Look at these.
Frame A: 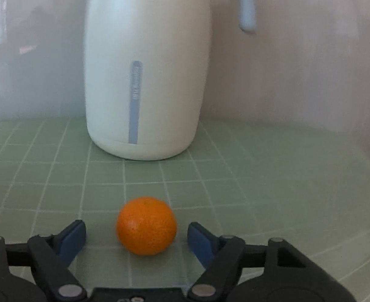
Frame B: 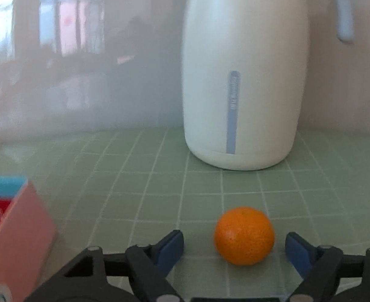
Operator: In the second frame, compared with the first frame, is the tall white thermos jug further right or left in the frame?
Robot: Right
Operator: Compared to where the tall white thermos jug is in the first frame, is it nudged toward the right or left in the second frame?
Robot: Right
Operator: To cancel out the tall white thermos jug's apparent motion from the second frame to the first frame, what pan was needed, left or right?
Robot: Left
